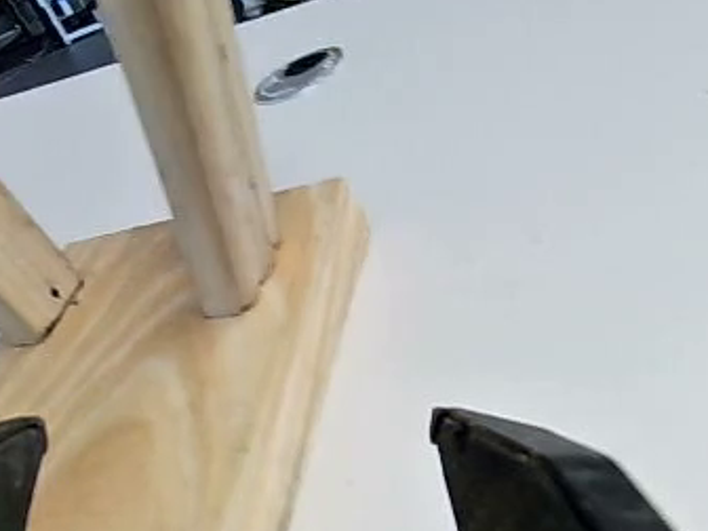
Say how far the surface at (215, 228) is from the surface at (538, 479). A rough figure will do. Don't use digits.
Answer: one hundred thirty millimetres
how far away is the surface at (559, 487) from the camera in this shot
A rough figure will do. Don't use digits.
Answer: sixty-nine millimetres
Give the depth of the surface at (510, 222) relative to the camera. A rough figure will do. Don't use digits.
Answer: two hundred twelve millimetres
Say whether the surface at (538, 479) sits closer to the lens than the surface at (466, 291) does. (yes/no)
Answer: yes
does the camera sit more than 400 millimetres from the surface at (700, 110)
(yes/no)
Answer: no
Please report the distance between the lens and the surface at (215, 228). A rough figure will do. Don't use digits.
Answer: one hundred eighty-two millimetres
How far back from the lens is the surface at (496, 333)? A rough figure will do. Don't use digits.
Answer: one hundred seventy-nine millimetres
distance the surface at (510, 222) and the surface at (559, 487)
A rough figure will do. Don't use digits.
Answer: one hundred fifty millimetres
